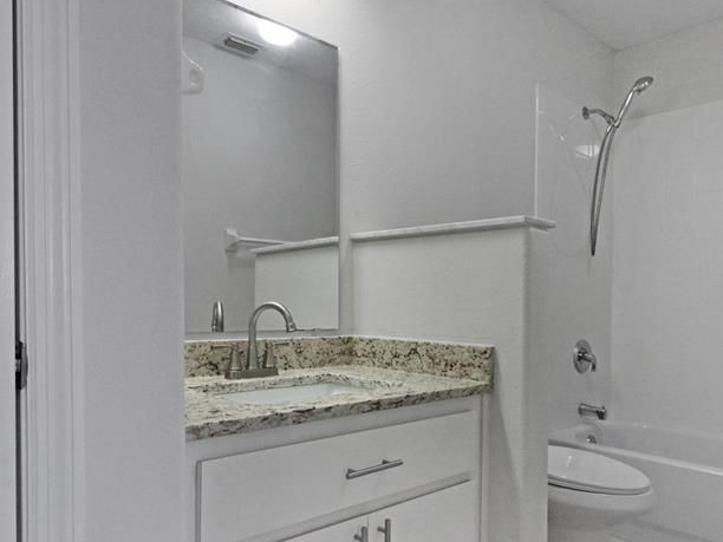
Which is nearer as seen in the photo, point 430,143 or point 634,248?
point 430,143

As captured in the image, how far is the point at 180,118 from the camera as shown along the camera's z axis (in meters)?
0.84

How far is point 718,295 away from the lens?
268 cm

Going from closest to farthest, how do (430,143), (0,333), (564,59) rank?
(0,333)
(430,143)
(564,59)

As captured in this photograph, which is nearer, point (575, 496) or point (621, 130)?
point (575, 496)

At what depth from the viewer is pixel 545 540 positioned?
1.49 metres

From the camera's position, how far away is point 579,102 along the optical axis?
287cm

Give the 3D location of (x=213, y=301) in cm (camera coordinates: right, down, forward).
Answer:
(-42, 9, 166)

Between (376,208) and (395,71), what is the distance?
508 mm

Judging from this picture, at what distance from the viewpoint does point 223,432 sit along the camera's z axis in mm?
1009

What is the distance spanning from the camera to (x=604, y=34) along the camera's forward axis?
9.81ft

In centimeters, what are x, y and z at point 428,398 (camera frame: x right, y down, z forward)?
(16, 31, 135)

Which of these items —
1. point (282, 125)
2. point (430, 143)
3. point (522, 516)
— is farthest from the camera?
point (430, 143)

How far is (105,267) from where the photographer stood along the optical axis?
2.51 feet

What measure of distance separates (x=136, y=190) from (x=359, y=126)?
1.29 metres

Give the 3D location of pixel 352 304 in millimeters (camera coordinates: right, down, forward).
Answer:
(-26, 116, 1945)

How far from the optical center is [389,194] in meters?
2.06

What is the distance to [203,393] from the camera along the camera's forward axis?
54.8 inches

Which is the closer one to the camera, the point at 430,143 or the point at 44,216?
the point at 44,216

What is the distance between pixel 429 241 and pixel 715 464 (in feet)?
6.57

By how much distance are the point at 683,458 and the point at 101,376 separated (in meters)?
2.84

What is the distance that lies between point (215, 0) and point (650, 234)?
239 cm

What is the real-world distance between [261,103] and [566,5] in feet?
5.77
